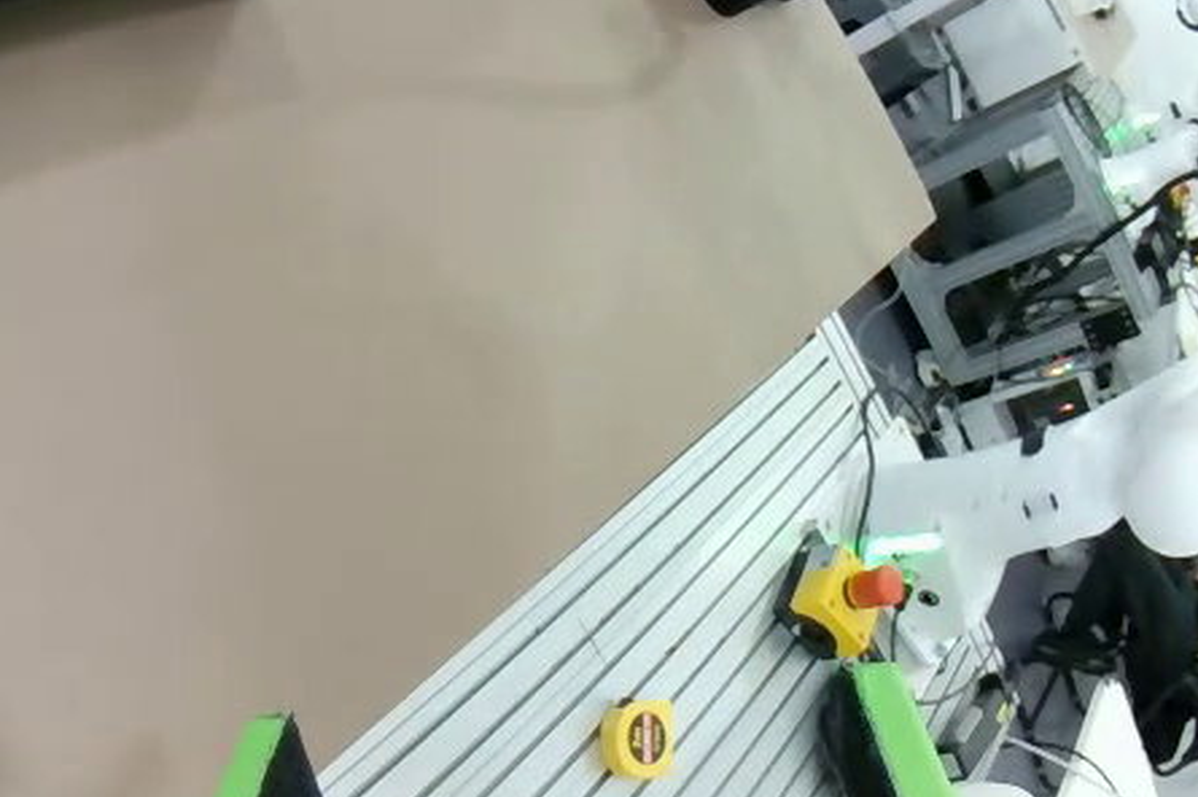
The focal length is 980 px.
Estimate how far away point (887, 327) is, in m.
2.688
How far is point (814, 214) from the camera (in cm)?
82.3
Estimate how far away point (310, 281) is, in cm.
47.9
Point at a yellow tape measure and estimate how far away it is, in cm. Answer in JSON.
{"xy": [636, 733], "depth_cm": 70.3}
